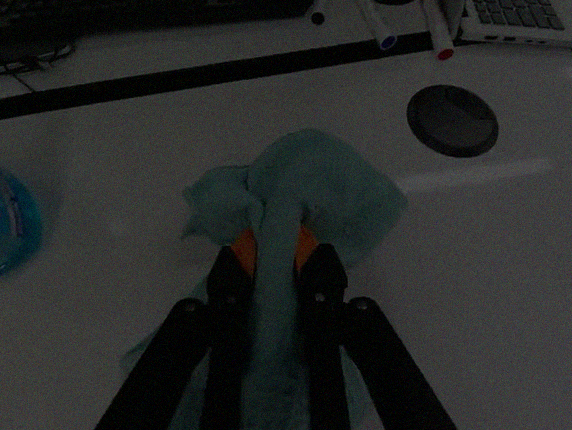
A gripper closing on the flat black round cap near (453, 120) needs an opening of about 9 centimeters.
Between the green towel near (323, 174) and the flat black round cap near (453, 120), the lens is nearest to the green towel.
